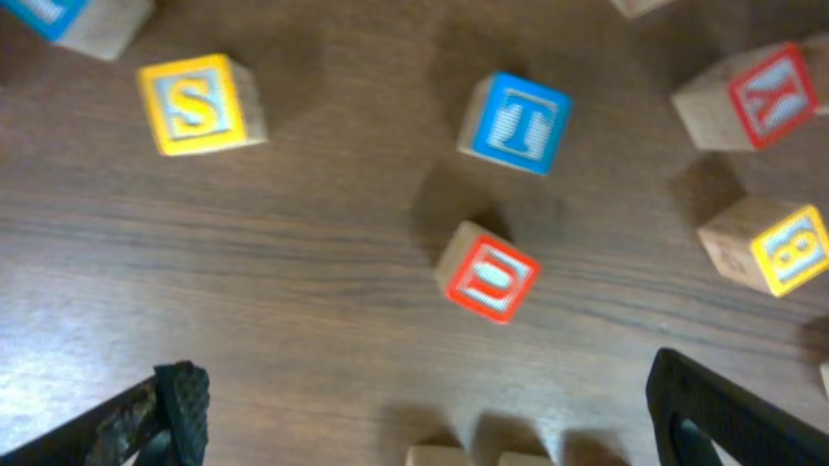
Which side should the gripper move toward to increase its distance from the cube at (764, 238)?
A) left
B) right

A)

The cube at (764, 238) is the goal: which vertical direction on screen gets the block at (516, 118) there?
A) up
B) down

B)

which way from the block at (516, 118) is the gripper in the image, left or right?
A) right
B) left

B)

